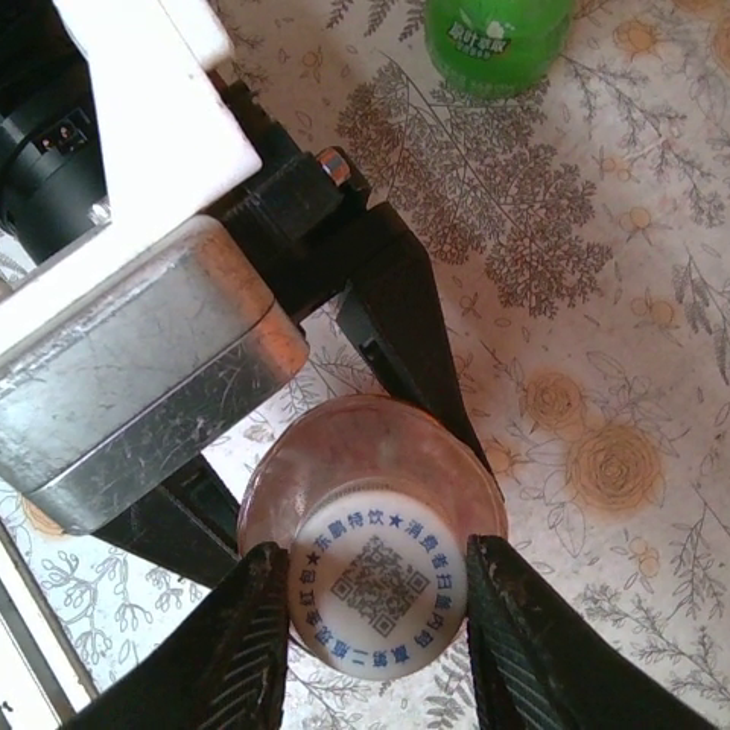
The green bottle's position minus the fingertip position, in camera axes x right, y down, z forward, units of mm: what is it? 51, -169, 155
